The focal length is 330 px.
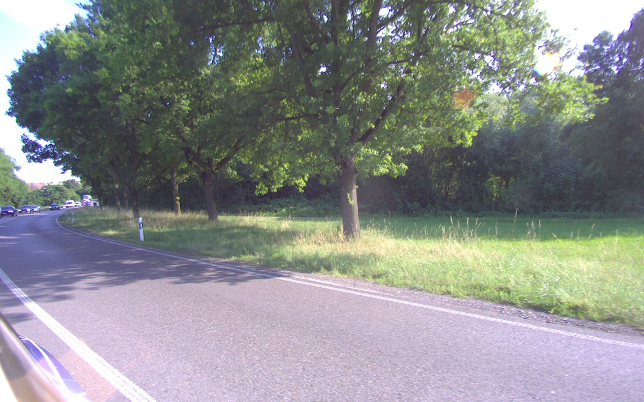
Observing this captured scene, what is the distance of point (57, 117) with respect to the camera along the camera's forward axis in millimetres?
17511

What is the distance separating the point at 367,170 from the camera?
1112 cm

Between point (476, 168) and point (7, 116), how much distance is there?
114 feet

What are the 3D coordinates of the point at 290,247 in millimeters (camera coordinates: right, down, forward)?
(-851, 1495, 10827)

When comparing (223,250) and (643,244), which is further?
(643,244)

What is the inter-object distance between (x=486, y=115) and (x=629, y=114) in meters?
25.0

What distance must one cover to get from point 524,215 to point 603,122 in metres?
9.92

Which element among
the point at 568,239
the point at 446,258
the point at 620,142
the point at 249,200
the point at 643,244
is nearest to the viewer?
the point at 446,258

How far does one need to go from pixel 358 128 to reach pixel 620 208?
22807 millimetres

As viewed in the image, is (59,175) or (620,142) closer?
(620,142)

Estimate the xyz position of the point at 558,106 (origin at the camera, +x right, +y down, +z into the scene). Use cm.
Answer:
(611, -230, 847)

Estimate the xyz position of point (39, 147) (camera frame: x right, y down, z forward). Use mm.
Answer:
(-19488, -3589, 23460)

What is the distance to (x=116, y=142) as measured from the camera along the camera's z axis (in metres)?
21.8

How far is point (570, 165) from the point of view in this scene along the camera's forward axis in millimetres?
24683

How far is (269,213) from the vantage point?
36.4 meters

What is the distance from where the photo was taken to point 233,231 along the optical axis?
15380 mm

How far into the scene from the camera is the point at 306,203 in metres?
38.0

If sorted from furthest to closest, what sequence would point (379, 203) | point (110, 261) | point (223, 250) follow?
point (379, 203), point (223, 250), point (110, 261)

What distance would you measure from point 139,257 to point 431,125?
43.8 ft

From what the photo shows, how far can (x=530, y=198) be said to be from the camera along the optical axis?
25.7 meters

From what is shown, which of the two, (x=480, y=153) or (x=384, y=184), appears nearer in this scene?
(x=480, y=153)

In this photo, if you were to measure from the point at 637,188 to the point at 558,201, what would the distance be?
497cm

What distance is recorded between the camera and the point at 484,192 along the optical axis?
27.2 m
